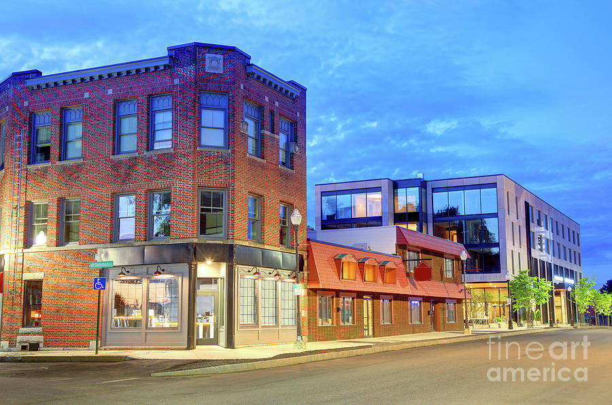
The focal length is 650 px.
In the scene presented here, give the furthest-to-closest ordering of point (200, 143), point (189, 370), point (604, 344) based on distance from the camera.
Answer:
point (604, 344), point (200, 143), point (189, 370)

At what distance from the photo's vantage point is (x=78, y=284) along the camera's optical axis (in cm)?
2753

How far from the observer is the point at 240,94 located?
2800 centimetres

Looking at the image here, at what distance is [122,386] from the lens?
15.0 metres

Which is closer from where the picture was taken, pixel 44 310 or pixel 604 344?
pixel 44 310

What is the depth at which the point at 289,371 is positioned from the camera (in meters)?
18.8

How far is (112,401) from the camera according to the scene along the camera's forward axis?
12.5m

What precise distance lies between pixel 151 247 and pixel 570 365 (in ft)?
53.3

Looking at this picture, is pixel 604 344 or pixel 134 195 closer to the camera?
pixel 134 195

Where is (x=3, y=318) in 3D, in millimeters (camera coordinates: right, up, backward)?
(-13378, -5116, -28578)

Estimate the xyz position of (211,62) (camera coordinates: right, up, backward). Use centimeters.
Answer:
(-404, 593, -2747)

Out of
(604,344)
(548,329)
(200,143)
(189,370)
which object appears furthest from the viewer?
(548,329)

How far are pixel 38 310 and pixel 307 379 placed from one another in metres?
16.8

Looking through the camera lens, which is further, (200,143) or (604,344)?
(604,344)

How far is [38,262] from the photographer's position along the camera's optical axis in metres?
28.4

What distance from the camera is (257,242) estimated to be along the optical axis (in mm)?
28547

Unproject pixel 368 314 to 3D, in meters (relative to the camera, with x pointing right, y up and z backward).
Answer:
(3.77, -6.73, -38.75)

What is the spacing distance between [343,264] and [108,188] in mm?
13121

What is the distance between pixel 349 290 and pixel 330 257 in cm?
295

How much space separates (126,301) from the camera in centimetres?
2692

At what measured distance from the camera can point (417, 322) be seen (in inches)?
1778

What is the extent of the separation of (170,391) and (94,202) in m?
15.8

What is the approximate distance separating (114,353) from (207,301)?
4359mm
